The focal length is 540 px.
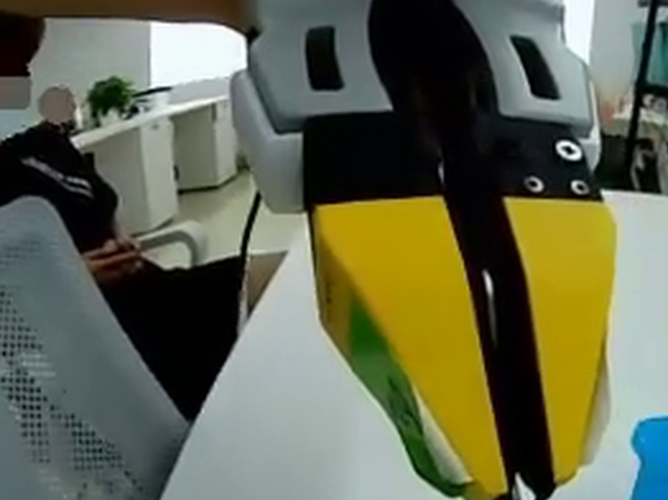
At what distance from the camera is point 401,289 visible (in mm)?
77

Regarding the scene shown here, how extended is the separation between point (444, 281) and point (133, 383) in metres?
0.25

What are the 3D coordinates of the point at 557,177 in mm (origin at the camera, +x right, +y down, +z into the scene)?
(39, -14, 91)

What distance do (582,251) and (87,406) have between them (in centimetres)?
25.9

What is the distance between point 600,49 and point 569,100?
4.39 metres

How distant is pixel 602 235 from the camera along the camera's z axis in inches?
3.30

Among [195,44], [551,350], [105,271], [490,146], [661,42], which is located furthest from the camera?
[195,44]

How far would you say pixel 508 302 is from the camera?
8.2cm

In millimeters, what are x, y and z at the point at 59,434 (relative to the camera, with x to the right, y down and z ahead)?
(-148, 79, 242)

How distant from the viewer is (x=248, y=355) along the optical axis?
0.36 meters

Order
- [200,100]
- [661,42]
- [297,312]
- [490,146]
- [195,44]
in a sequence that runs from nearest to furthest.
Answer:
[490,146] → [297,312] → [661,42] → [200,100] → [195,44]

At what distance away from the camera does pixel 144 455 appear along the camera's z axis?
27.5 cm

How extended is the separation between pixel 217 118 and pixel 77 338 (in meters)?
3.94

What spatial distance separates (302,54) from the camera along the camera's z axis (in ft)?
0.36

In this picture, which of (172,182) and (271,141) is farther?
(172,182)

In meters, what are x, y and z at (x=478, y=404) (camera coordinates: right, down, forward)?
(0.019, 0.021, 0.069)

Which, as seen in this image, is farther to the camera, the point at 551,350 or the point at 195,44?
the point at 195,44

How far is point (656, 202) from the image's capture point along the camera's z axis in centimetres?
68.8

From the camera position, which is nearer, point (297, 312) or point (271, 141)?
point (271, 141)

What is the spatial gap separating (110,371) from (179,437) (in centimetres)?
5.8

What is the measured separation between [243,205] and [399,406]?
3.69 m

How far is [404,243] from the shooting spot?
81mm

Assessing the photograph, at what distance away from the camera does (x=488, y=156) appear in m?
0.09
